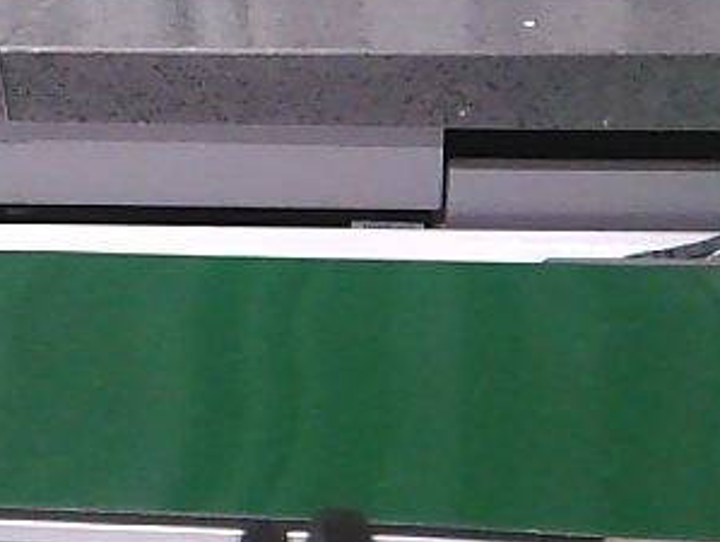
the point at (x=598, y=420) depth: 0.337 m
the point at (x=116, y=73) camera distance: 0.578 m
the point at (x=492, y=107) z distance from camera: 0.579 m
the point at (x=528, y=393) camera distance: 0.349 m
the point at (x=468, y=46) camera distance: 0.577 m
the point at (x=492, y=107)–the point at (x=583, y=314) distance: 0.209 m
